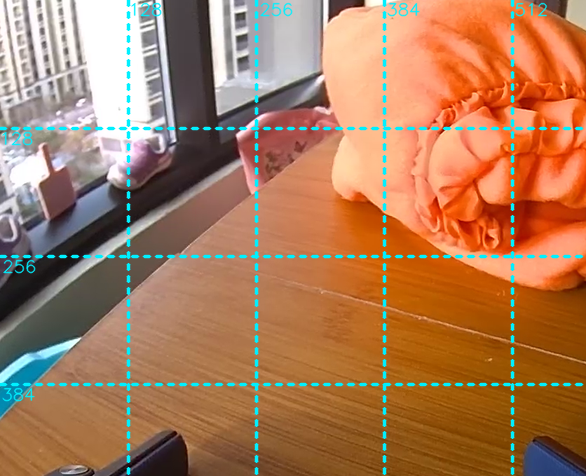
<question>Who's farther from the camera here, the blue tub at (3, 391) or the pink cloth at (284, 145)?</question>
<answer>pink cloth</answer>
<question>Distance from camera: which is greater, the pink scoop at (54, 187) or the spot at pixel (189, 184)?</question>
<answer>spot at pixel (189, 184)</answer>
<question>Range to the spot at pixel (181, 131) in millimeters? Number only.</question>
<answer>1149</answer>
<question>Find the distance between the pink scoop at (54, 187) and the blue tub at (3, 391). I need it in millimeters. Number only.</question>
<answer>445</answer>
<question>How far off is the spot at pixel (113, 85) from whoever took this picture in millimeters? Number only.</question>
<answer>1061</answer>
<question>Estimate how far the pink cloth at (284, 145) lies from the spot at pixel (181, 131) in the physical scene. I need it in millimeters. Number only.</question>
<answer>323</answer>
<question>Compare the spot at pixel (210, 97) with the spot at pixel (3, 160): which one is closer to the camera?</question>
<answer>spot at pixel (3, 160)</answer>
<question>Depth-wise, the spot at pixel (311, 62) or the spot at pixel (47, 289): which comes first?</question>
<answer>spot at pixel (47, 289)</answer>
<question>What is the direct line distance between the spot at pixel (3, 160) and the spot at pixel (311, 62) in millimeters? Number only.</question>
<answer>1084</answer>
